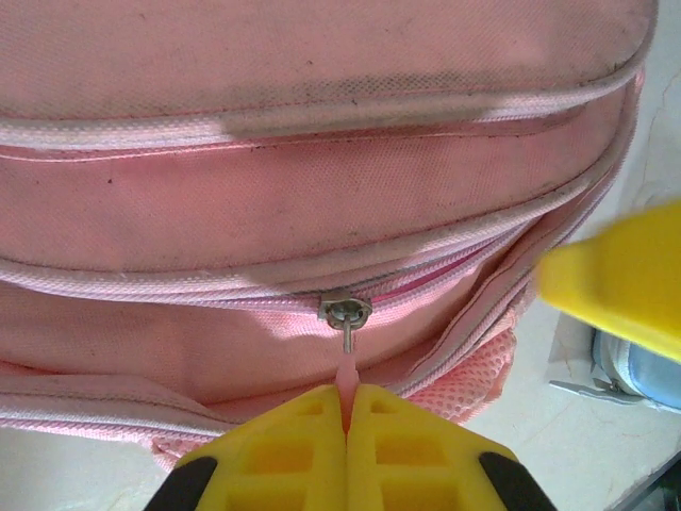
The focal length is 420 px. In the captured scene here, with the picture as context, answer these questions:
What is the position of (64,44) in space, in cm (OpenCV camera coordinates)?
(-5.4, -4.1, 8.1)

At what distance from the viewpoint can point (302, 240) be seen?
96 millimetres

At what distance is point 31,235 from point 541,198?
0.121 metres

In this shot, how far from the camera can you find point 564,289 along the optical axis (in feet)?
0.412

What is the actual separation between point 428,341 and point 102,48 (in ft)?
0.389

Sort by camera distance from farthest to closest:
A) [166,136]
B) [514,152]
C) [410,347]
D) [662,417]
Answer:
[662,417]
[410,347]
[514,152]
[166,136]

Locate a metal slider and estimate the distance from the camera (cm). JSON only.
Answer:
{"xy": [345, 312], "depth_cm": 10.4}

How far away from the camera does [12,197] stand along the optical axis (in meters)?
0.087

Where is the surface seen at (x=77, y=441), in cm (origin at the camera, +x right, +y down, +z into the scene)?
(-9.9, 7.0, 15.6)

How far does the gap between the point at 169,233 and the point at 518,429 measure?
0.252m

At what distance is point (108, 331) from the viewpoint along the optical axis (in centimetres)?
11.1

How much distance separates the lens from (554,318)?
0.895ft

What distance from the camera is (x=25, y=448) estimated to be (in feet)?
0.491

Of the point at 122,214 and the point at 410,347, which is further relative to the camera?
the point at 410,347

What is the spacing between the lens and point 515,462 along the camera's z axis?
0.062 metres

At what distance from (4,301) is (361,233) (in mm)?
91

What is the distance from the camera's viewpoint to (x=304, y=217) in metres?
0.096

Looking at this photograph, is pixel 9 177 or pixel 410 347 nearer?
pixel 9 177
